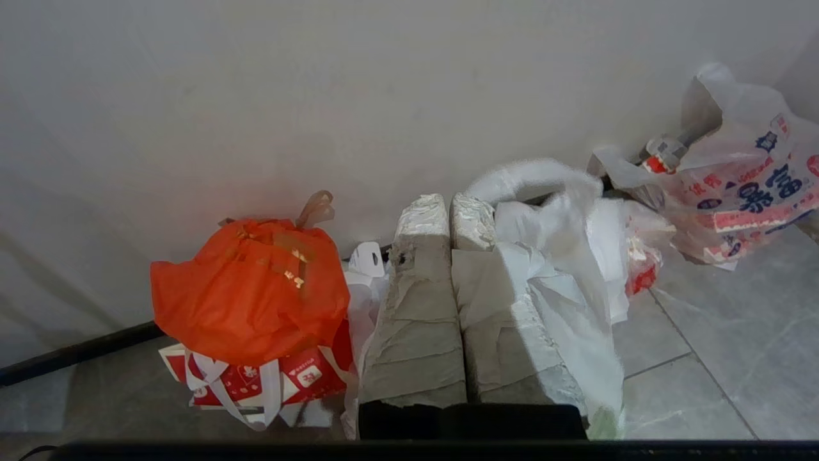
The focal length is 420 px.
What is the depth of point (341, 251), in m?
0.785
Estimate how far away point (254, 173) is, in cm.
56.6
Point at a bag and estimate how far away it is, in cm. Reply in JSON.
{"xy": [251, 301], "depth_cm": 49.8}
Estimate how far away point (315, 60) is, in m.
0.470
